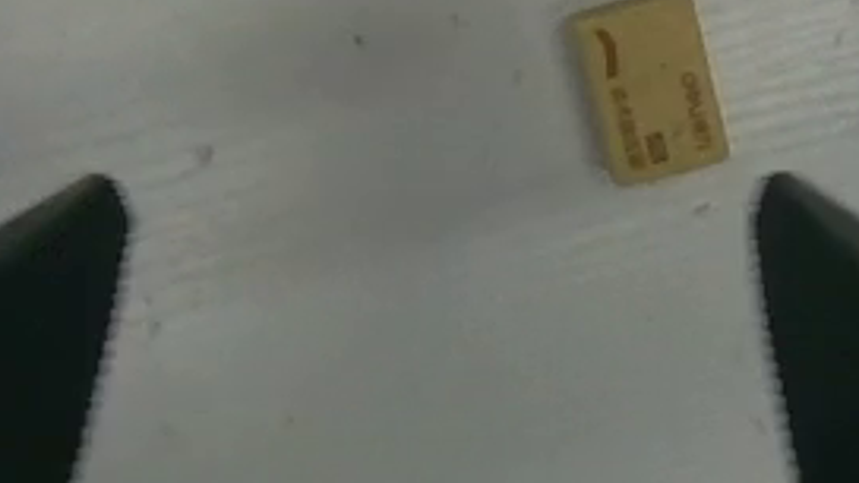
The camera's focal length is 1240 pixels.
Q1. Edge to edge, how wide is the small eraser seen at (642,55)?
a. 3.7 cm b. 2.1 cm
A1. b

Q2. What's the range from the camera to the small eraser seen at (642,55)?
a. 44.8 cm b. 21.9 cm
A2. b

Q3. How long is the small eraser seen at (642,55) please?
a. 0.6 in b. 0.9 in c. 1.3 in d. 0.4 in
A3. c

